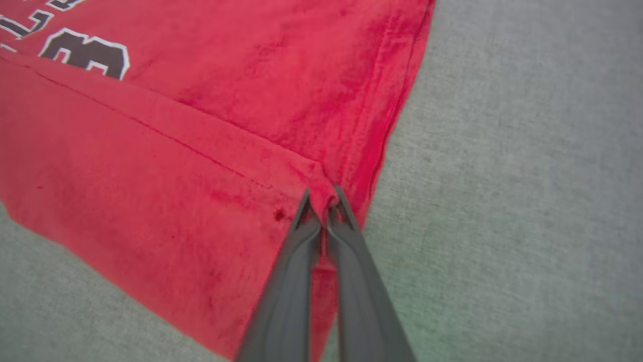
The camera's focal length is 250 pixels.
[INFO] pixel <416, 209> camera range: 10.9 centimetres
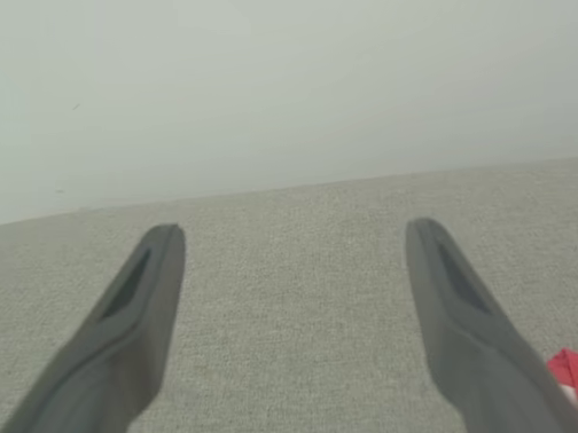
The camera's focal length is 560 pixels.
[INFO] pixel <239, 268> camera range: 38.3 centimetres
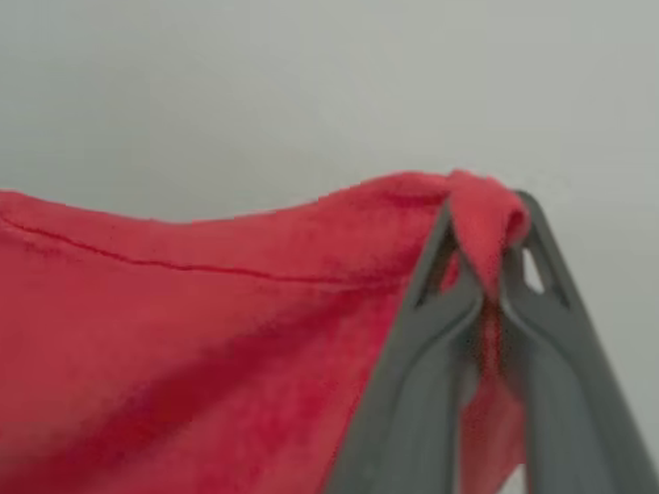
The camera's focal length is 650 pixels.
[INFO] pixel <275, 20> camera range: 42.1 centimetres
